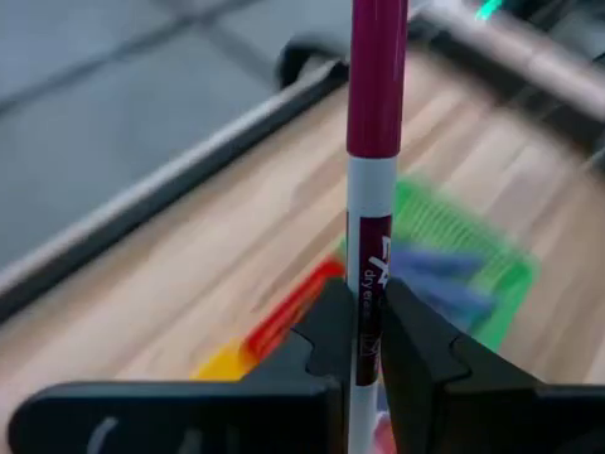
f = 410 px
Does the point at (533,140) sit beyond the 0.23 meters mark from the camera? yep
At what distance from the camera does the point at (216,334) appear? (in metres) A rough figure will do. Digits only. 0.4
Who's closer to the camera, the point at (415,193) or the point at (30,73)? point at (415,193)
How far would I have to move to get from the point at (198,22) to the point at (71,159) in a straight line? (in metres) A rough figure will do. Digits only. 0.9
Give me the range from the camera to the point at (198,22). (in metres) A rough figure will do. Digits only. 2.0
Say the depth of the point at (235,90). (in metres) A rough figure will do. Digits only. 1.8
The point at (71,159): less than 2.8 meters from camera? yep
